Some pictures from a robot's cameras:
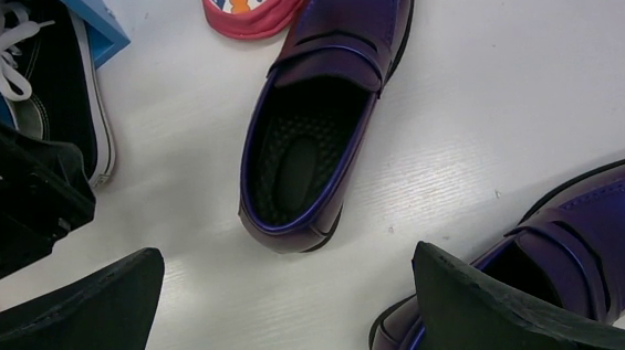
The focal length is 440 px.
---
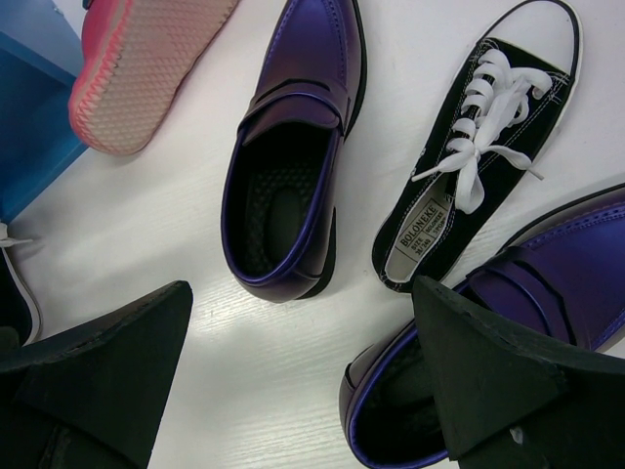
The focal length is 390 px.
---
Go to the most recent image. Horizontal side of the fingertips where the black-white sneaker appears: right
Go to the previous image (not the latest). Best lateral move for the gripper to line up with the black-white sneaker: left.
